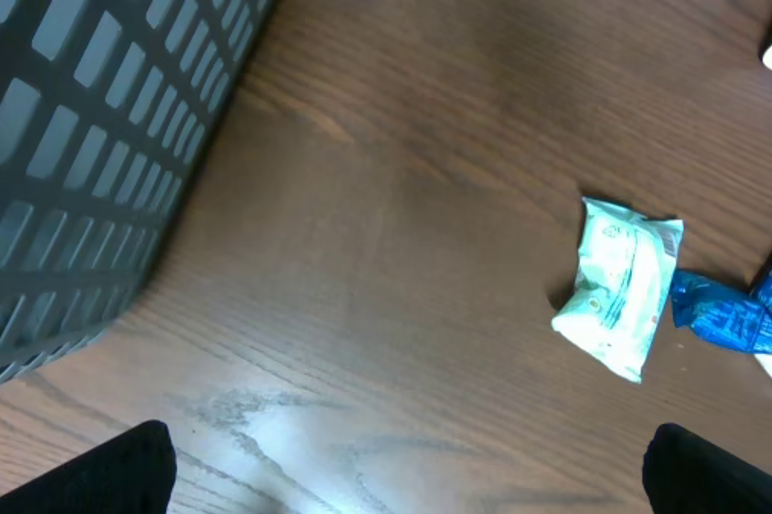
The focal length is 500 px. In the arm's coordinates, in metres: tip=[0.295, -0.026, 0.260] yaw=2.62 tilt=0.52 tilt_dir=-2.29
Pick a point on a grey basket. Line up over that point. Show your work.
Grey basket: at (72, 89)
Where the gripper would land: (363, 339)
Gap right in the picture: about -0.110 m
Gap up in the picture: about 0.104 m
Picture right, in the arm's axes = (cos(yaw), sin(yaw)) = (cos(2.62), sin(2.62)) = (-0.867, 0.498)
Picture up, in the arm's axes = (-sin(yaw), cos(yaw)) = (-0.498, -0.867)
Move = gap right * picture right + gap up * picture up = -0.110 * (-0.867, 0.498) + 0.104 * (-0.498, -0.867) = (0.044, -0.145) m
New position = tip + move = (0.295, -0.026) + (0.044, -0.145) = (0.339, -0.171) m
Length of the move = sqrt(0.044^2 + (-0.145)^2) = 0.152 m
Lined up already (within 0.02 m)? 0.152 >= 0.02, so no
